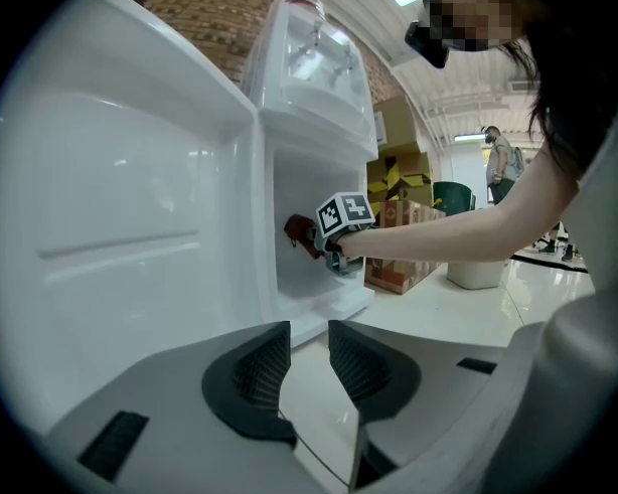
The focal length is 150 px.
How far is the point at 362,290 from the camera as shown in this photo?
40.9 centimetres

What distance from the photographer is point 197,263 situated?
0.146m

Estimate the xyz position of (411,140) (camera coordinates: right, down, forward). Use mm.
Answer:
(375, -399, 427)

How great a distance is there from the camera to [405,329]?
30.3 centimetres

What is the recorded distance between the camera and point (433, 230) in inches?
7.09

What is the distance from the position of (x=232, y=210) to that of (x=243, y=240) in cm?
4.1

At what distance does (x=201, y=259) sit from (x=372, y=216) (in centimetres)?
26.8

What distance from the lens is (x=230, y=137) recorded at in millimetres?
156

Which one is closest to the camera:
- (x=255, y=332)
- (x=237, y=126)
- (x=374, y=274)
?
(x=255, y=332)

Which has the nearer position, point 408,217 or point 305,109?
point 305,109

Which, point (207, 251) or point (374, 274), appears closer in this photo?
point (207, 251)

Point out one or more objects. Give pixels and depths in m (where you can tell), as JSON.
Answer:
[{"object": "person", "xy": [499, 156]}, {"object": "cloth", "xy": [297, 229], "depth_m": 0.411}]

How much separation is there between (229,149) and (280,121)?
3.64 inches

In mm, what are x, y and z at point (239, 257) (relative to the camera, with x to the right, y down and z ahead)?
(-91, 13, 189)

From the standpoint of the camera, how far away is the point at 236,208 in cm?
17.9

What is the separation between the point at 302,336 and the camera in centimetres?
26.5

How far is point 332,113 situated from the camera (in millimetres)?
211

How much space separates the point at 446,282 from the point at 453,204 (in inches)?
55.18
